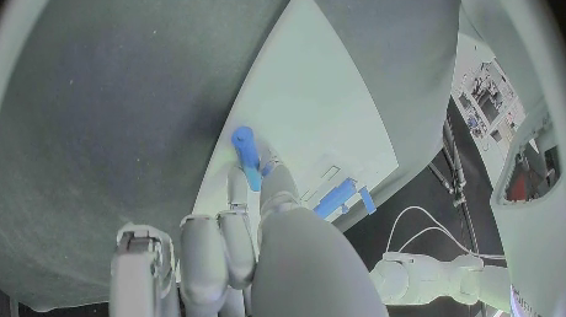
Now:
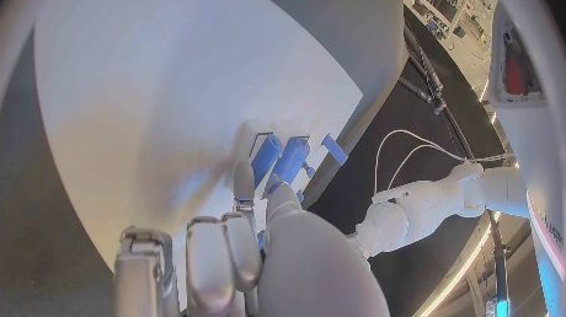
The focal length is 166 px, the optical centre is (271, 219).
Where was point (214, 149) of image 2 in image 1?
[309, 158]
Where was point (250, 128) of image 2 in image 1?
[331, 157]
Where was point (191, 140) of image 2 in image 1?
[304, 146]
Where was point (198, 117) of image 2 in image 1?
[315, 135]
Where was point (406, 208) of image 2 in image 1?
[409, 272]
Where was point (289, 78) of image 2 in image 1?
[362, 137]
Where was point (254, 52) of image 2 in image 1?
[354, 116]
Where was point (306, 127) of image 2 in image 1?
[355, 173]
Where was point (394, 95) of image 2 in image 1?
[421, 176]
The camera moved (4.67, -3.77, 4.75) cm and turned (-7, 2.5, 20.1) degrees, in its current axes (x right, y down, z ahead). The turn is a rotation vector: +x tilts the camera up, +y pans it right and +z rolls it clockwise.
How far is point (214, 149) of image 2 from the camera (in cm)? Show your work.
In image 1: (309, 158)
Lens distortion: too large to triangulate
Depth by eye ≈ 10.3 cm
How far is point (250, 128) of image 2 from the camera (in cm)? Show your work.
In image 1: (331, 157)
Lens distortion: too large to triangulate
Depth by eye ≈ 11.3 cm
